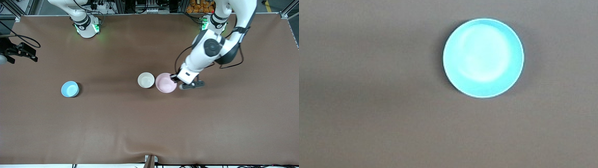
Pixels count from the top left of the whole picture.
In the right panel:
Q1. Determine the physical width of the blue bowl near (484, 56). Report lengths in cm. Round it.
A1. approx. 13 cm

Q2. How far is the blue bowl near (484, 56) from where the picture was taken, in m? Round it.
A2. approx. 0.62 m

